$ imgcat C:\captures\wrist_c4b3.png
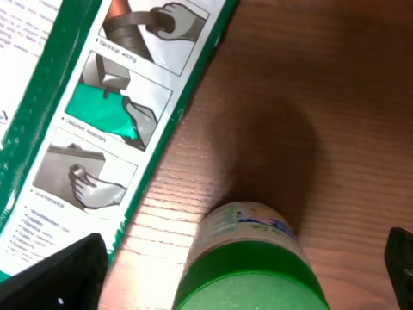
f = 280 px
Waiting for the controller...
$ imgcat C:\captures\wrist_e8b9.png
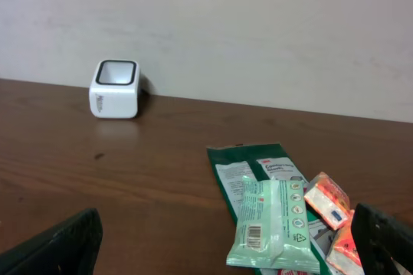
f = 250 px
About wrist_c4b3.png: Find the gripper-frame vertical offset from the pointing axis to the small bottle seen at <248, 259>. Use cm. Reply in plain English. Moving 1.0 cm down aligns it.
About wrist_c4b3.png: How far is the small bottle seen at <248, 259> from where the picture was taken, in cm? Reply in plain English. Looks like 10.7 cm.
